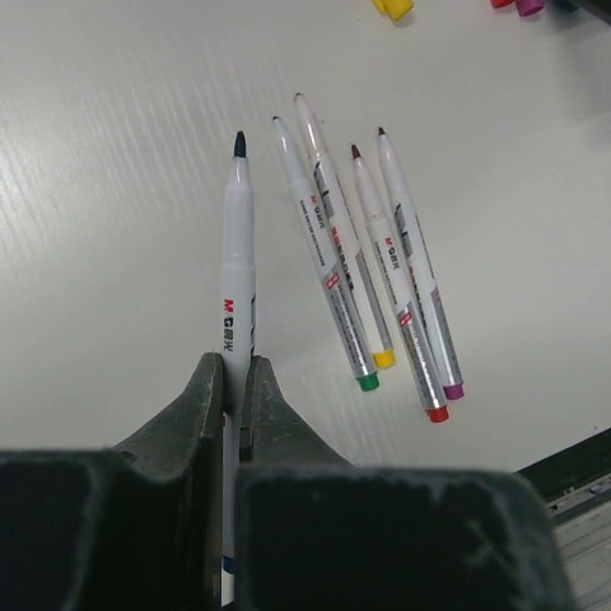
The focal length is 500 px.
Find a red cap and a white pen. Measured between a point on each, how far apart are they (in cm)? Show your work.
Red cap: at (437, 414), depth ≈ 23.6 cm
White pen: at (406, 219), depth ≈ 23.1 cm
Gap in the image plane ≈ 9.3 cm
Depth gap = 23.6 - 23.1 = 0.5 cm
Straight-line distance = sqrt(gap in the image plane^2 + depth gap^2) = sqrt(9.3^2 + 0.5^2) = 9.3 cm
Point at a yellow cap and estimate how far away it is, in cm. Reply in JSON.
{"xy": [383, 359], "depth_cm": 23.1}
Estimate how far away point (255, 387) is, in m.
0.119
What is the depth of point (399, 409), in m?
0.236
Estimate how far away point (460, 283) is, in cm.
24.3
